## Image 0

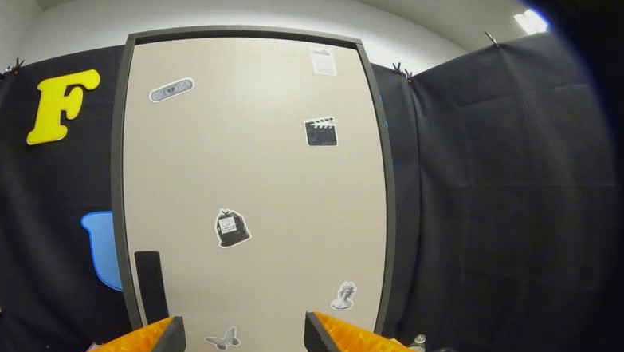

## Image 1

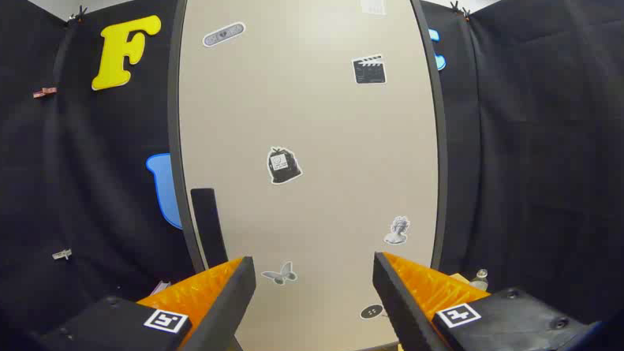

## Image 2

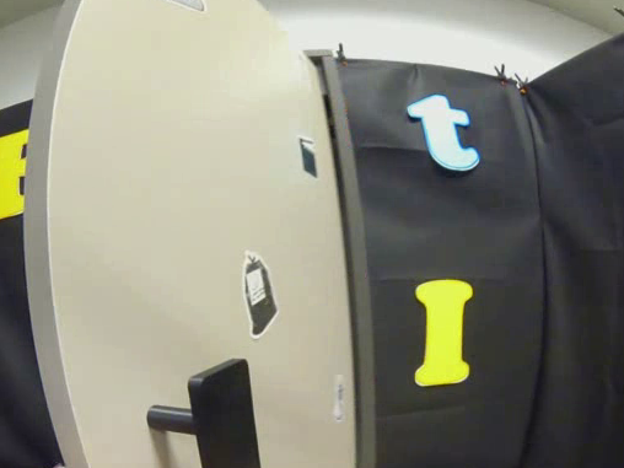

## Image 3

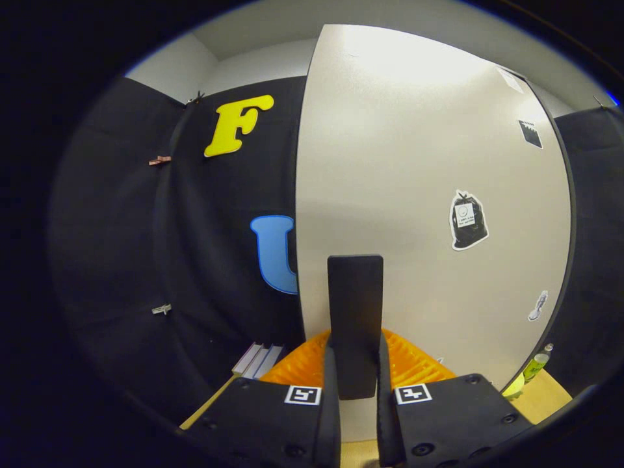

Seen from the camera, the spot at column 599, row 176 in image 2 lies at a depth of 87.6 centimeters.
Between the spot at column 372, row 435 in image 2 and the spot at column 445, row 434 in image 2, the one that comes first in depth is the spot at column 372, row 435 in image 2.
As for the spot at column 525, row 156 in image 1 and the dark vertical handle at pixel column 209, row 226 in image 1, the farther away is the spot at column 525, row 156 in image 1.
